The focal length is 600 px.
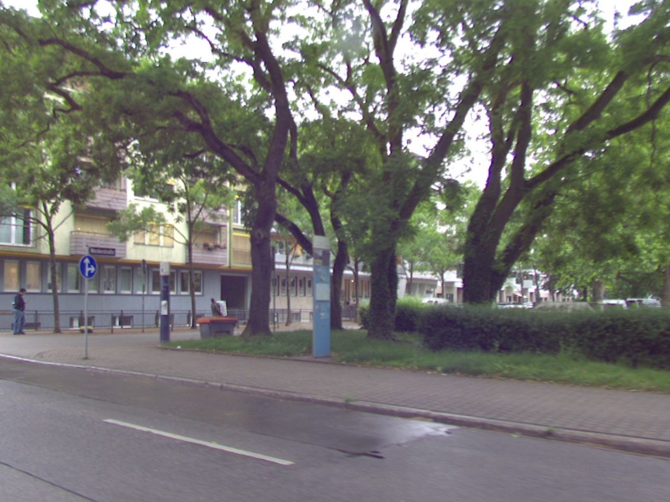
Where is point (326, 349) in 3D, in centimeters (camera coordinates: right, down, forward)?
(-22, 227, 1418)

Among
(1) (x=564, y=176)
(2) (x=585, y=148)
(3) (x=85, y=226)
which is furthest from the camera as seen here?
(3) (x=85, y=226)

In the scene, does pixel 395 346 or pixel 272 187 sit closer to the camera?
pixel 395 346

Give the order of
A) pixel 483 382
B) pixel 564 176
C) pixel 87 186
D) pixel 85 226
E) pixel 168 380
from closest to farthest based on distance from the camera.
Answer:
pixel 483 382
pixel 168 380
pixel 564 176
pixel 87 186
pixel 85 226

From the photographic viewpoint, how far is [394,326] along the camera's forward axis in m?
18.1

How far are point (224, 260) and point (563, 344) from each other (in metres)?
32.6

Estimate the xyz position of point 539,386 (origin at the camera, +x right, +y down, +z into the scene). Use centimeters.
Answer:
(331, 217, 1022)

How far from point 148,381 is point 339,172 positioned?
41.6ft

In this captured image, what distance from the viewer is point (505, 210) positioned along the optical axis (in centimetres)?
1890

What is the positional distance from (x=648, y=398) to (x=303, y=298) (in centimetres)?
4560

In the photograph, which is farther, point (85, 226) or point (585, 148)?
point (85, 226)

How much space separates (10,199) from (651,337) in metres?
20.6

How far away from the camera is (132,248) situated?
37.1 meters

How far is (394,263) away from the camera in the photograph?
18.0 meters

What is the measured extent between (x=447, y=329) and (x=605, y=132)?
6.27 meters

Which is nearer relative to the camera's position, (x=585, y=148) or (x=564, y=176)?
(x=585, y=148)

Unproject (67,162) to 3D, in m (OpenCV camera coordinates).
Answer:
(-10.03, -3.24, 21.68)

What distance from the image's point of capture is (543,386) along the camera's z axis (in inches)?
397

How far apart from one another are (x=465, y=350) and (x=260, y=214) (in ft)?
22.7

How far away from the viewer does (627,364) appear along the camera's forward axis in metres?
11.8

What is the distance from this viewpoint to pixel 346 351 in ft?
48.4

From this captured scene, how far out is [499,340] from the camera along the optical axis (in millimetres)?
14111

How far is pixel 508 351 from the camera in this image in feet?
47.0
